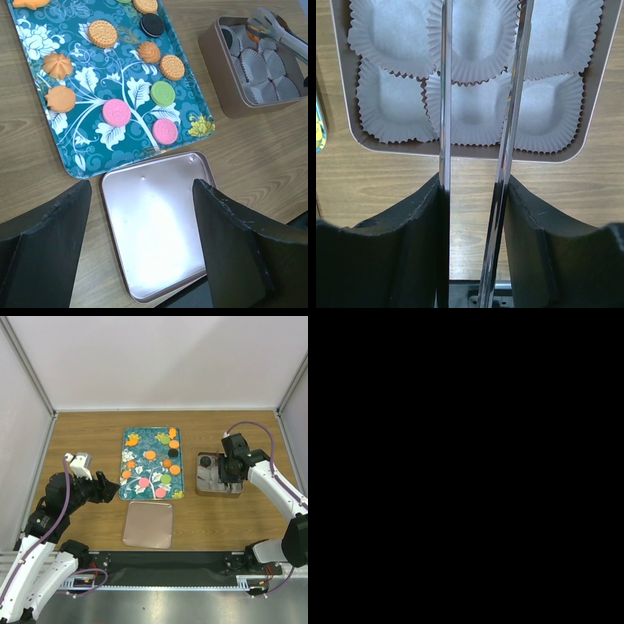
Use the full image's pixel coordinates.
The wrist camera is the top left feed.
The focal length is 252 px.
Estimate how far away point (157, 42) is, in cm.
45.4
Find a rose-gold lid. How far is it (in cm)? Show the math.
Location: (155, 231)
Edge pixels: (151, 160), (182, 289)
Size in pixels = √((182 - 151)² + (289 - 160)²) = 133 px
Physical size ≈ 19.4 cm
Distance from the camera = focal length · physical size / size in pixels = 252 · 19.4 / 133 = 36.8 cm
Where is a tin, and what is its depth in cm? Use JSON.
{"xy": [225, 90], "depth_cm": 45.9}
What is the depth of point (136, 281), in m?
0.339
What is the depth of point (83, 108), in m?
0.369
